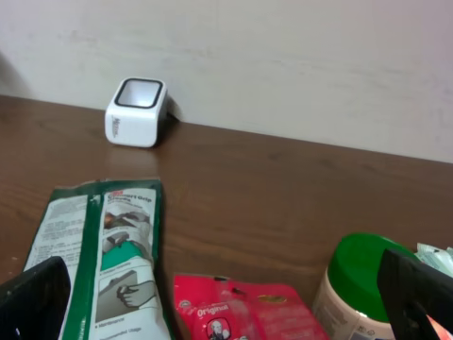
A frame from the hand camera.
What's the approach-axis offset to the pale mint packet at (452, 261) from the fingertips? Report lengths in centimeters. The pale mint packet at (452, 261): 15.1 cm.
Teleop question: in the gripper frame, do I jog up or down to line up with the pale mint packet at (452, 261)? To aim directly at the pale mint packet at (452, 261), the end effector must shift, in its own frame, down.
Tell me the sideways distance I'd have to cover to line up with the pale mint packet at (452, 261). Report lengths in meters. 0.217 m right to line up with the pale mint packet at (452, 261).
